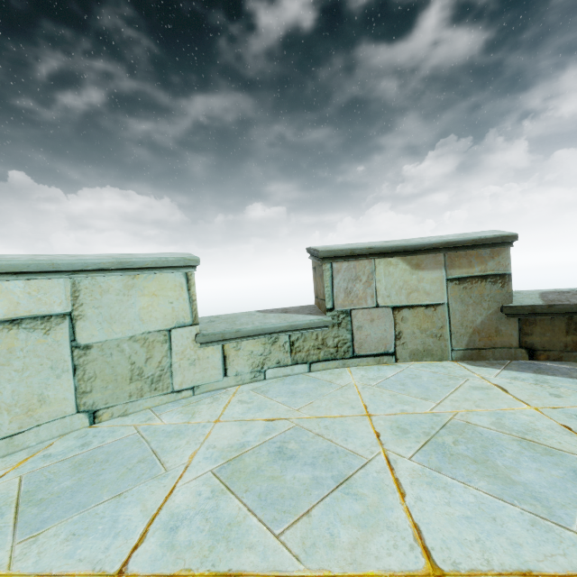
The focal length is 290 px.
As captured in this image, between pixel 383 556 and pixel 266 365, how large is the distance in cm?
225

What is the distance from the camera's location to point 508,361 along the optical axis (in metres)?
3.27

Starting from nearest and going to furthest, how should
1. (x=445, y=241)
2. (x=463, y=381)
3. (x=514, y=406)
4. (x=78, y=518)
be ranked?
(x=78, y=518), (x=514, y=406), (x=463, y=381), (x=445, y=241)

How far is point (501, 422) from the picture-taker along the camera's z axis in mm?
2037

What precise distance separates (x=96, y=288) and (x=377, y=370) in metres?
2.98

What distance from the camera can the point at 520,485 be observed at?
4.77 ft

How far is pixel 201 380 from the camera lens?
303 cm

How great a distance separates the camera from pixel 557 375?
109 inches

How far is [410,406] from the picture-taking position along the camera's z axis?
2.38m

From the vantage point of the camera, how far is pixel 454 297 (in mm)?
3377

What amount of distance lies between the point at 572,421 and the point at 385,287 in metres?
1.92

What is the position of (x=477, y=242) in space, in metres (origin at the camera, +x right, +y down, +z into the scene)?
(2.12, -0.52, 3.24)

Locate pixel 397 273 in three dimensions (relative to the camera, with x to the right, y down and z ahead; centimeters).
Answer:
(130, -18, 346)

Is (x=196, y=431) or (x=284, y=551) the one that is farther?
(x=196, y=431)

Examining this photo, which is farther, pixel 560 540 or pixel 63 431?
pixel 63 431

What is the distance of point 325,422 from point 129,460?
140 centimetres

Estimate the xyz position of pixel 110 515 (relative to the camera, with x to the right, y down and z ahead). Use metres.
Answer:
(-0.91, 1.16, 1.47)

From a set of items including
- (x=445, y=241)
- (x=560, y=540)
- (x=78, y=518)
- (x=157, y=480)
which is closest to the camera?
(x=560, y=540)

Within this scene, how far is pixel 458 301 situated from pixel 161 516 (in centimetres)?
340

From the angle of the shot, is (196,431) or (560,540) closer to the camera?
(560,540)

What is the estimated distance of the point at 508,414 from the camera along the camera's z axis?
214 centimetres

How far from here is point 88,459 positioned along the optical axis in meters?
1.99

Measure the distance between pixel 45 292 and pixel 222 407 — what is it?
1.74m
